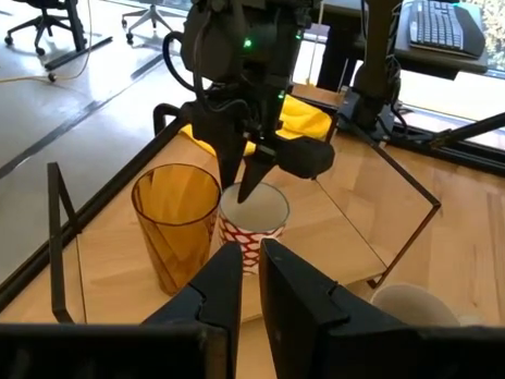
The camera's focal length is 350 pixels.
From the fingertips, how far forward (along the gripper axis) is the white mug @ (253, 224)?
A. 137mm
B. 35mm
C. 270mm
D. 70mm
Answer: C
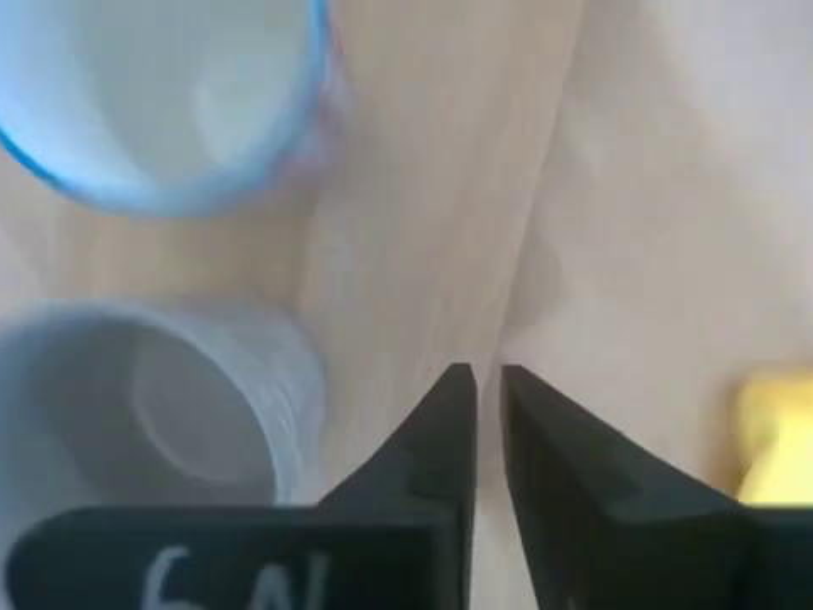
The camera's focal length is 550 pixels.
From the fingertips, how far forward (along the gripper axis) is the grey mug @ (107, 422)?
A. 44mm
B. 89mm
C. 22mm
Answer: B
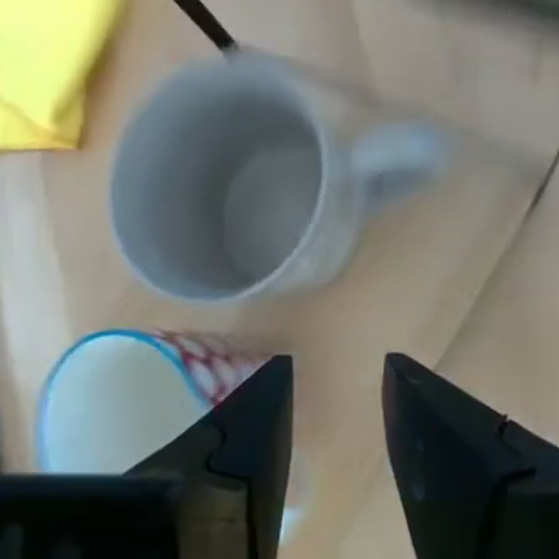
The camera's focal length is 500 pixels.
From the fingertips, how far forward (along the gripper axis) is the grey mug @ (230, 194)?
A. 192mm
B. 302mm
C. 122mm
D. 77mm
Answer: A
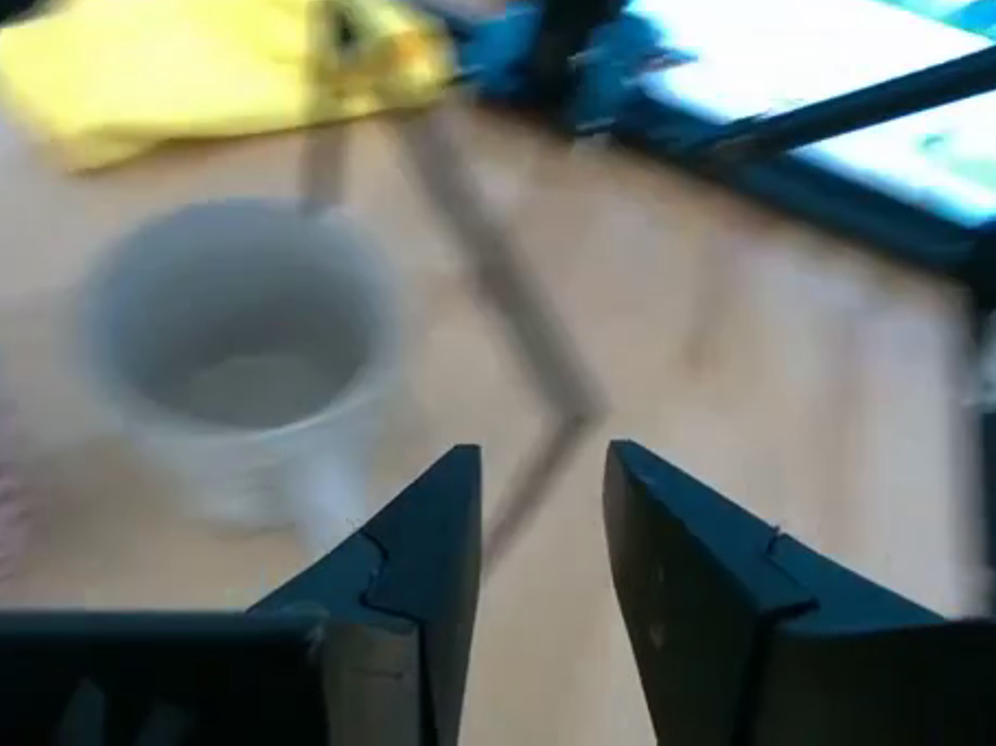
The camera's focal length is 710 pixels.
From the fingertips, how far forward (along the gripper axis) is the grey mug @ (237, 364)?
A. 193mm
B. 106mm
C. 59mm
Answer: A
